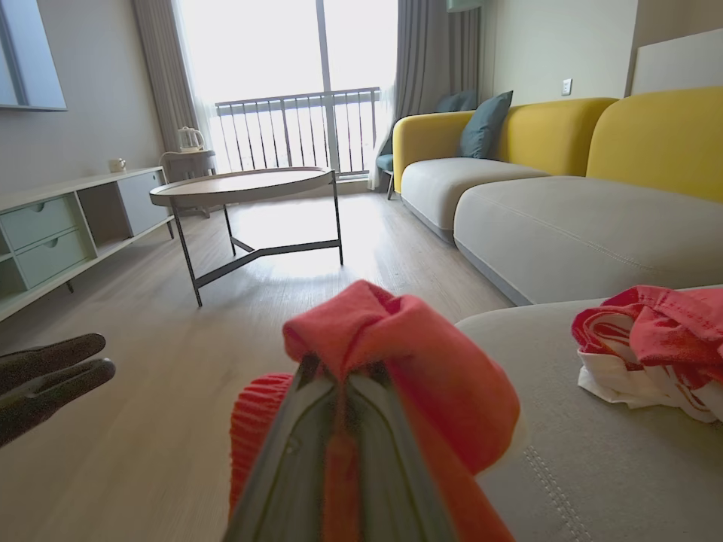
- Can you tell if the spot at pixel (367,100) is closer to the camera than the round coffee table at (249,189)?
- nope
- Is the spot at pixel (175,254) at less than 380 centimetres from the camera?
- yep
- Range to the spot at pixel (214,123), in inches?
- 131.4 inches
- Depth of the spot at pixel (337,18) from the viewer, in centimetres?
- 321.0 centimetres
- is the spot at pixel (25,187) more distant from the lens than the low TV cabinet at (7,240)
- yep
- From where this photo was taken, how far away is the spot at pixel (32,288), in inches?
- 52.8 inches
